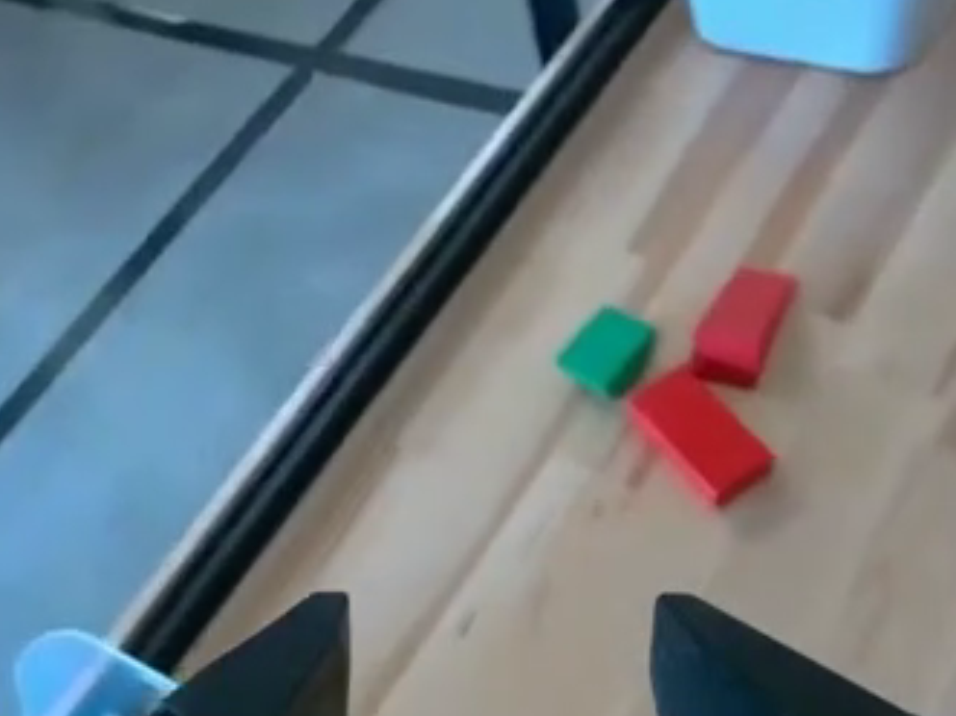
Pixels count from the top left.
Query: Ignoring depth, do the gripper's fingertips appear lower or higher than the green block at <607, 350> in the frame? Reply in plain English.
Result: In the frame, the gripper's fingertips appear lower than the green block at <607, 350>.
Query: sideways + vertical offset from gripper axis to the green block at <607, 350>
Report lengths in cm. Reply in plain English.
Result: To line the gripper up with the green block at <607, 350> in its own frame, it should move 6.8 centimetres right and 3.3 centimetres down.
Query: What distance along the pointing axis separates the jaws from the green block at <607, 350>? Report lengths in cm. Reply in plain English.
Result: The green block at <607, 350> lies ahead of the gripper tips, along the gripper axis, by 31.6 centimetres.
